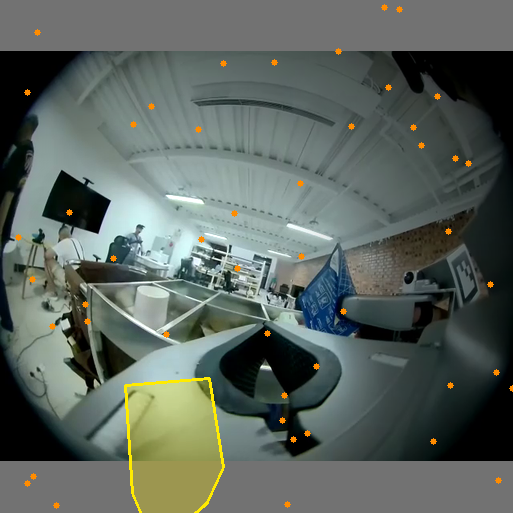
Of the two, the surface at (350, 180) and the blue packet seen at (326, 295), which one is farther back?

surface at (350, 180)

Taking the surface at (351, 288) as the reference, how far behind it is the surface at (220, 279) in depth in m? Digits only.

4.0

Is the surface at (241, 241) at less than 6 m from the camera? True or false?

True

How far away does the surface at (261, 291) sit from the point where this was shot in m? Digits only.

4.3

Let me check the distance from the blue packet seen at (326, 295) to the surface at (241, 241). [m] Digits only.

4.2

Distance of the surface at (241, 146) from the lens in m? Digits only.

1.4

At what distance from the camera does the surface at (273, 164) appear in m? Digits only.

1.5

